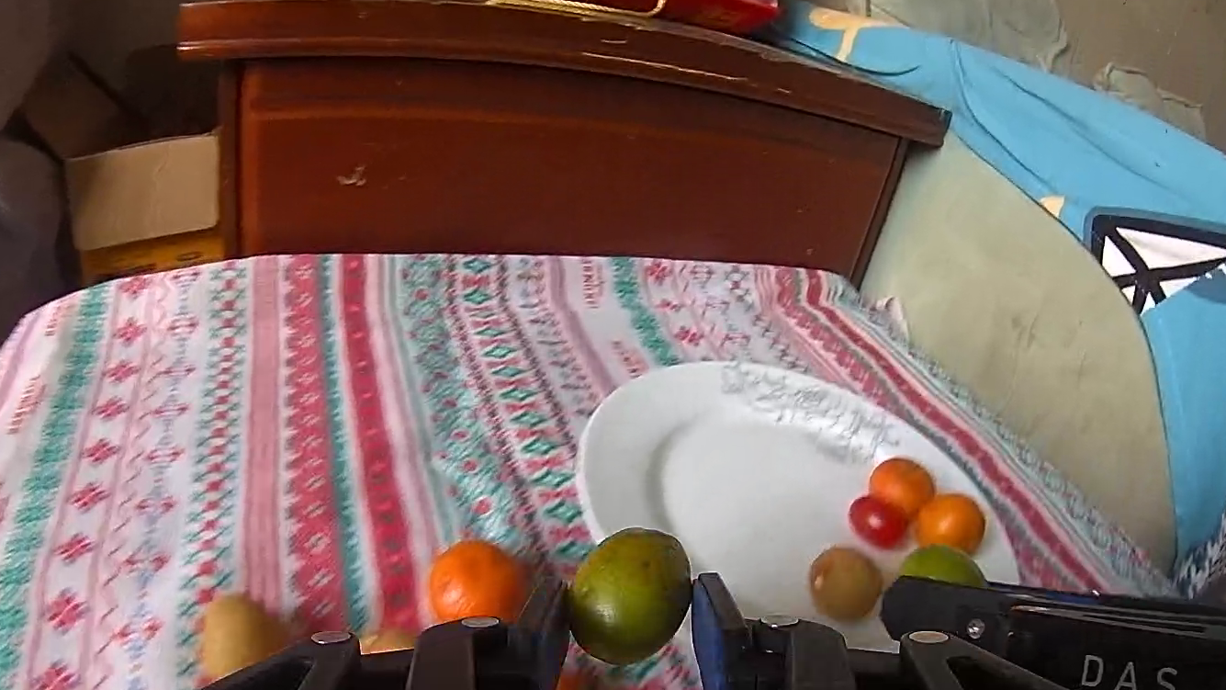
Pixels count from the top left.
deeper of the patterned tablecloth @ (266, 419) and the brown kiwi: The patterned tablecloth
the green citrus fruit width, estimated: 2.6 centimetres
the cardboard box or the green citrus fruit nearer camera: The green citrus fruit
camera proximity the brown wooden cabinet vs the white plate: The white plate
